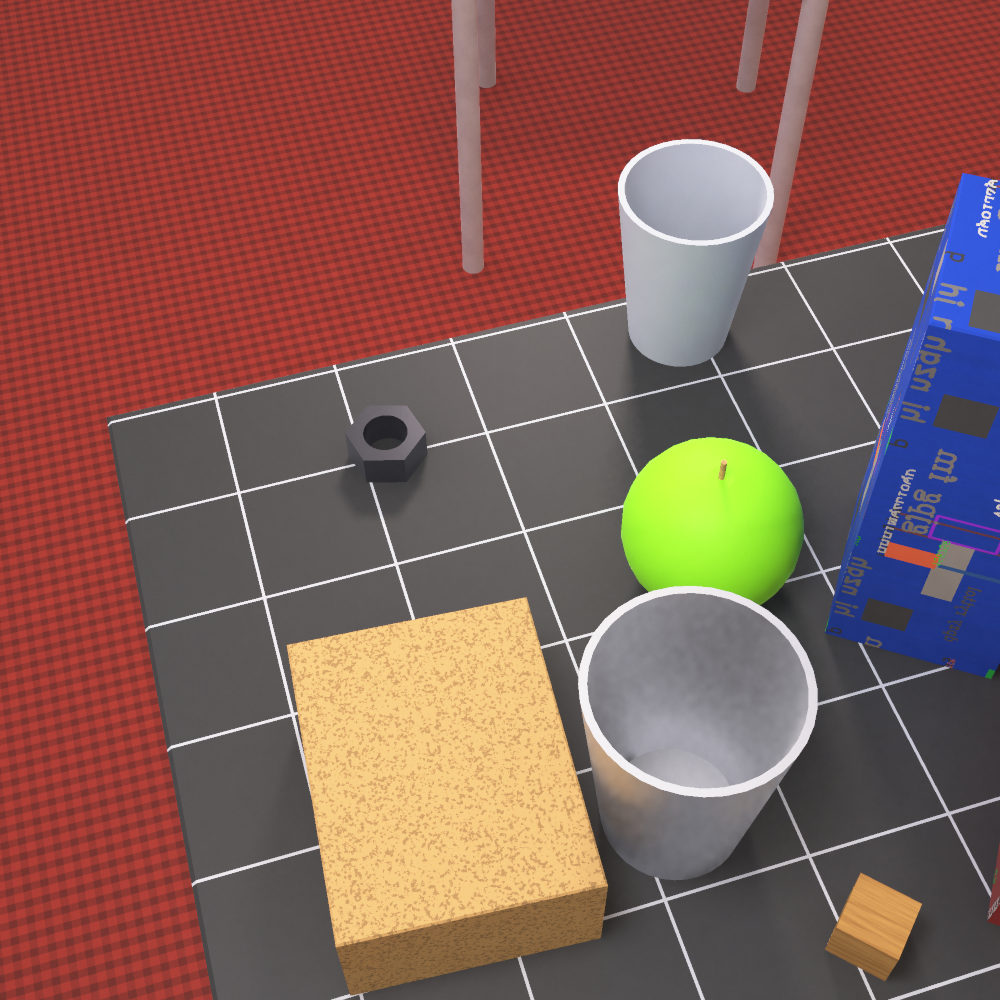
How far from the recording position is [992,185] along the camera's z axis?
1.626ft

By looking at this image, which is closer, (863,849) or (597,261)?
(863,849)

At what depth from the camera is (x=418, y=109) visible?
6.840ft

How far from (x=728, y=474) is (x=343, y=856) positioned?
21.3 cm

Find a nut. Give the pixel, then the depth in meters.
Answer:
[383, 428], 0.673 meters

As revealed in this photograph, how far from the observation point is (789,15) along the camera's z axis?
2.207m

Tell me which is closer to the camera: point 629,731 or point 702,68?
point 629,731

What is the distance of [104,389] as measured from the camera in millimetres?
1778

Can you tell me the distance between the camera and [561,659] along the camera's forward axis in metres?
0.609

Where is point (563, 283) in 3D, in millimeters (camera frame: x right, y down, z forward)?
(83, -282, 1877)

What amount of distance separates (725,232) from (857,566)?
0.198 meters

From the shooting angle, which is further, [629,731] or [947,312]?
[629,731]

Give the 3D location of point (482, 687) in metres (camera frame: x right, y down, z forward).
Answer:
(-0.007, 0.070, 0.540)

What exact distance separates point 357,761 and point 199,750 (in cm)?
9.5

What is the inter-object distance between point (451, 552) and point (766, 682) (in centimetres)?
17.5

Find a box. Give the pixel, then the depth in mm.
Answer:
(444,796), 514 mm

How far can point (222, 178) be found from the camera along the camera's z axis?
2002 mm

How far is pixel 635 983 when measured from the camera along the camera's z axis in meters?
0.528

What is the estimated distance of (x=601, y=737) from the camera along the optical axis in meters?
0.474
